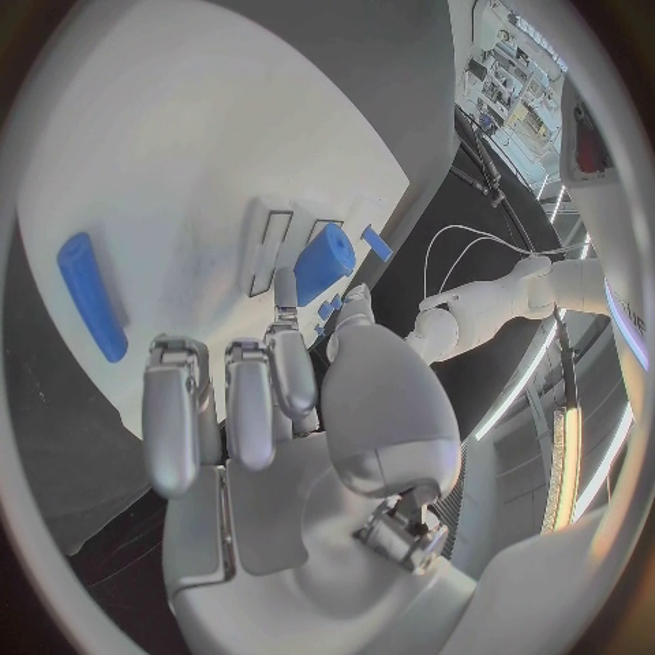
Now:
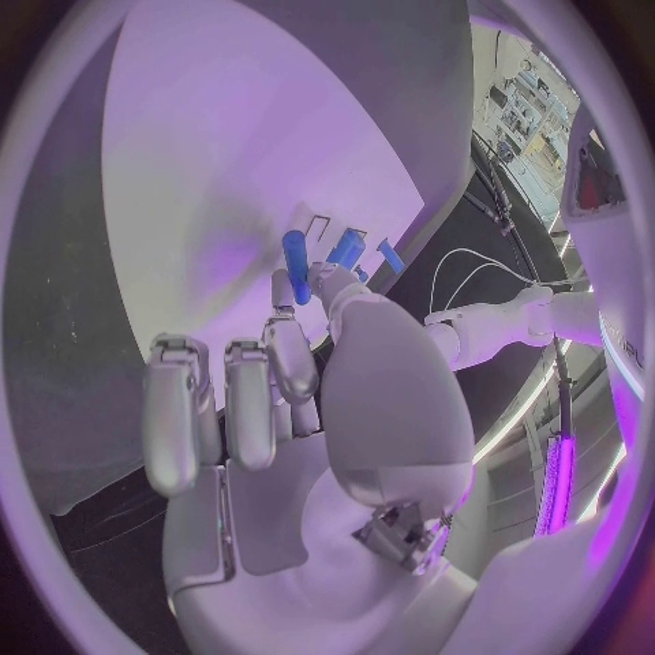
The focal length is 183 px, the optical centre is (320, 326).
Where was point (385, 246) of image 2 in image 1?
[369, 233]
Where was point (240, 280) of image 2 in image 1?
[197, 303]
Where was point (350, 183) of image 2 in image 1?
[315, 166]
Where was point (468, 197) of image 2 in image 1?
[455, 171]
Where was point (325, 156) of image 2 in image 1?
[275, 137]
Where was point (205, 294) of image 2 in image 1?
[159, 326]
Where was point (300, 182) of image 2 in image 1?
[248, 174]
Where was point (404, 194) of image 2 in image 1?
[385, 173]
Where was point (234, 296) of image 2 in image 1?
[194, 321]
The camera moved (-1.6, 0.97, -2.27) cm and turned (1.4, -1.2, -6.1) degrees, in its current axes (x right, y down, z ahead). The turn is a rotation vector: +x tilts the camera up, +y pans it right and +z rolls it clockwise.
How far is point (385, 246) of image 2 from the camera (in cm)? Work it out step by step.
Same point in image 1: (369, 233)
Lens distortion: too large to triangulate
Estimated depth ≈ 24.4 cm
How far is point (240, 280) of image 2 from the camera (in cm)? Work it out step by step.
Same point in image 1: (197, 303)
Lens distortion: too large to triangulate
Estimated depth ≈ 12.6 cm
